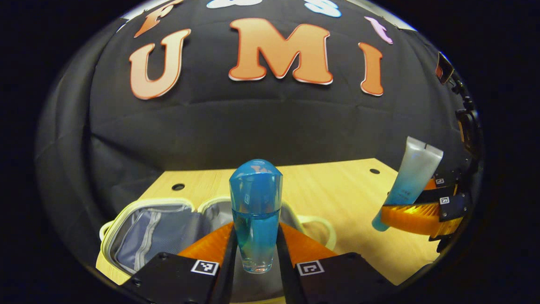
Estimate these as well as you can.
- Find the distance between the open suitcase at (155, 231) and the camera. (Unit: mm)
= 229
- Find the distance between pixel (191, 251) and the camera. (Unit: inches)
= 2.8
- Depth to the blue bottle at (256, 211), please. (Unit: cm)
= 9.5
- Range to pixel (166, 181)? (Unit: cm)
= 54.5
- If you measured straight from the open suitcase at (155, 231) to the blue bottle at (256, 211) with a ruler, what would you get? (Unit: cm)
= 33.4
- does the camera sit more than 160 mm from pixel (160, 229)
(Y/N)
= Y.
